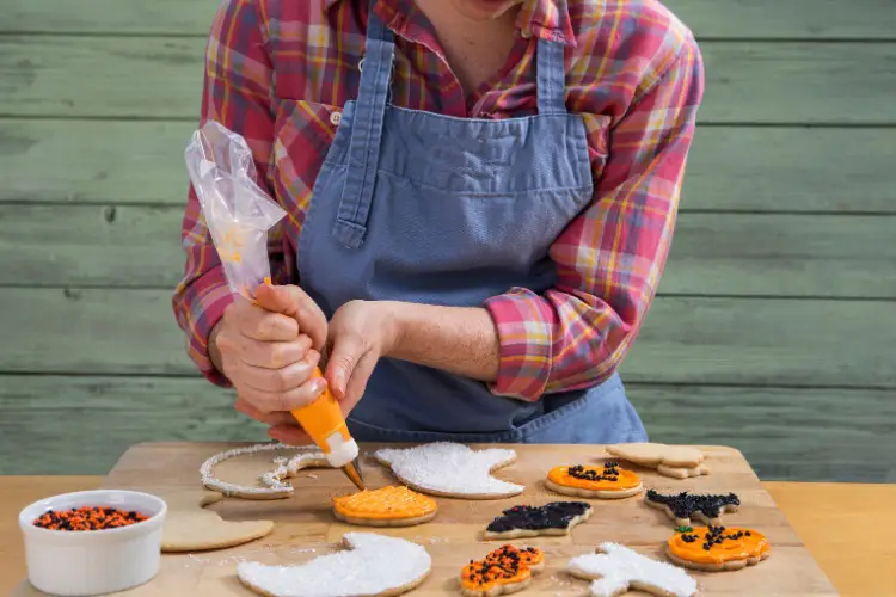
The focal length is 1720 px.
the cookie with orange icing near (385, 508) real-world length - 0.08m
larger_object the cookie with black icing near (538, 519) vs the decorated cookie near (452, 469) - The decorated cookie
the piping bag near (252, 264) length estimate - 0.30m
